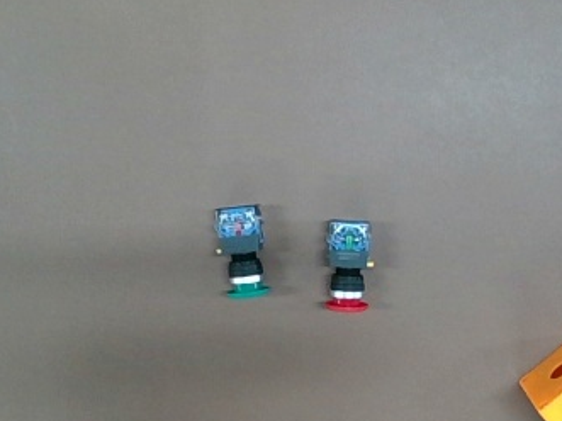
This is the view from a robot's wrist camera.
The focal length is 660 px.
Q1. What is the distance between the camera and the spot at <420, 392>?
A1. 0.579 metres

Q2. Say the depth of the spot at <119, 226>.
A2. 0.600 metres

Q3. Give me the range from the camera to the spot at <333, 394>.
A3. 0.590 metres

Q4. Estimate the distance from the camera to the spot at <360, 403>.
A4. 0.587 metres

Q5. distance camera the spot at <22, 94>
A5. 0.600 metres

Q6. Say the depth of the spot at <435, 77>.
A6. 0.552 metres

Q7. At what distance from the camera does the spot at <134, 372> appear?
A7. 0.611 metres

